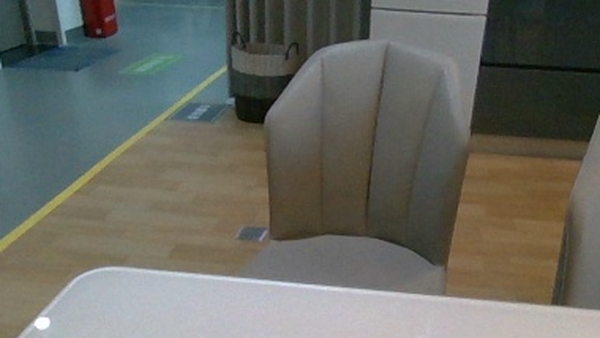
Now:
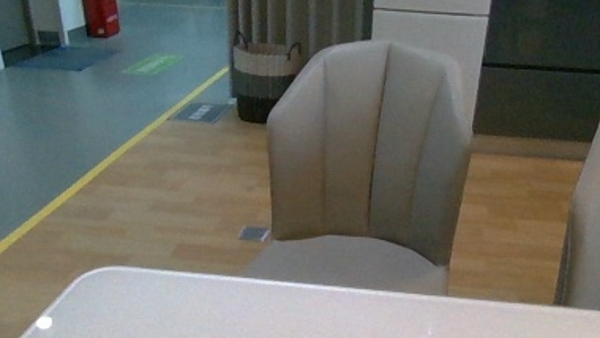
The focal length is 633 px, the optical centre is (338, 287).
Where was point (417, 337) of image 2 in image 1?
[415, 336]
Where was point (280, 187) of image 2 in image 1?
[277, 187]
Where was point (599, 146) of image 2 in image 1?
[596, 145]
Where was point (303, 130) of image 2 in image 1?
[301, 130]
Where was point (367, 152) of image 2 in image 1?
[364, 152]
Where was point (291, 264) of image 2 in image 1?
[289, 264]
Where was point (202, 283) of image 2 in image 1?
[200, 283]
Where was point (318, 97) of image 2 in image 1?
[315, 96]
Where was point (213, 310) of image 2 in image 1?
[211, 310]
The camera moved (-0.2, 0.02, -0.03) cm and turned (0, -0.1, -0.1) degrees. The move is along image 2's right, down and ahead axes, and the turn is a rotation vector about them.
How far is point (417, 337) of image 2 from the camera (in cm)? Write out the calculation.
Same point in image 1: (415, 336)
Lens distortion: small
Corrected for the turn = (415, 336) rotated by (0, 0.1, 0.1) degrees = (416, 336)
Disparity in x = 416 − 417 = -1 px, too small to triangulate
Estimated depth ≈ 75.1 cm
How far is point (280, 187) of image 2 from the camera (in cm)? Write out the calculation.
Same point in image 1: (277, 187)
Lens distortion: small
Corrected for the turn = (277, 187) rotated by (0, 0.1, 0.1) degrees = (278, 187)
Disparity in x = 278 − 280 = -2 px, too small to triangulate
Estimated depth ≈ 151.6 cm
